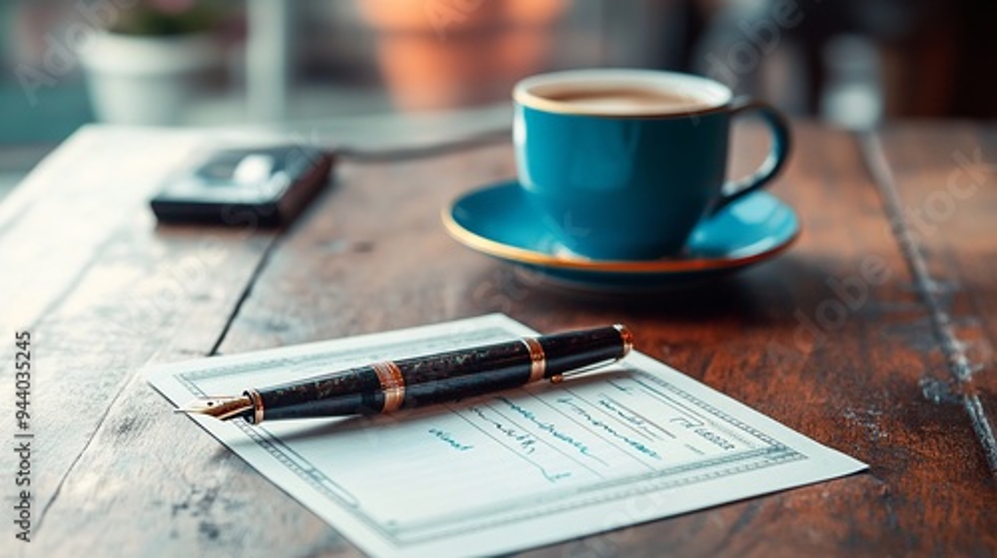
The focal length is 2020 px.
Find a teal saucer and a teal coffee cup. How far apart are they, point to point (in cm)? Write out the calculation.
Teal saucer: at (555, 262), depth ≈ 77.1 cm
Teal coffee cup: at (633, 158), depth ≈ 77.8 cm
Offset in the image plane ≈ 5.0 cm
Depth offset = 77.8 − 77.1 = 0.7 cm
Straight-line distance = √(offset in the image plane² + depth offset²) = √(5.0² + 0.7²) = 5.0 cm
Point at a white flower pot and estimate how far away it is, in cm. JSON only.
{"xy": [144, 74], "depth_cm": 188.2}
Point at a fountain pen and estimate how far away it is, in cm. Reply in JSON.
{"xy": [425, 377], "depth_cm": 67.3}
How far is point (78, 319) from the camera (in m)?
0.751
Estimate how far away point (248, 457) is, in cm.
63.8
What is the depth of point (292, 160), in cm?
92.9
